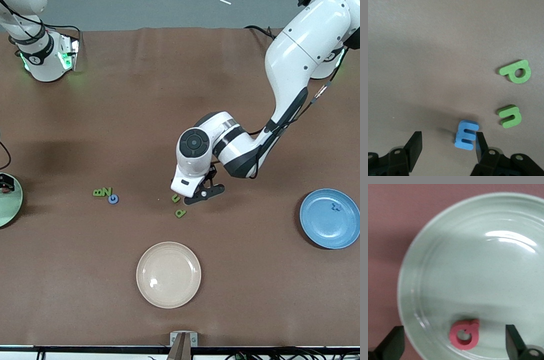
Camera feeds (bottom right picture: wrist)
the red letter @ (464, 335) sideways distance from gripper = Right by 0.01 m
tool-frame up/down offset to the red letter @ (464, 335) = Down by 0.02 m
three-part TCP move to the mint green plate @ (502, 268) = Right by 0.05 m; up by 0.05 m; forward by 0.02 m
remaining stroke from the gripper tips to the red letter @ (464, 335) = 0.03 m
